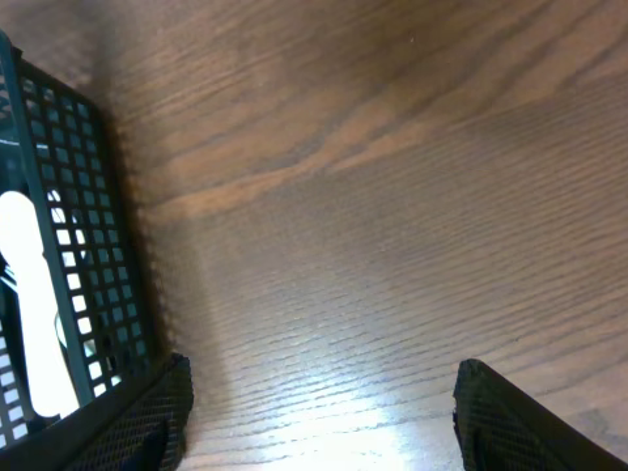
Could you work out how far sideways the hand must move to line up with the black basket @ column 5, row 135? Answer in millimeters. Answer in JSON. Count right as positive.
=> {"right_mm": -230}
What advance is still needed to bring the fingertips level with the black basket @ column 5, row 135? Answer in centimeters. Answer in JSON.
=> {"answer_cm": 23.3}
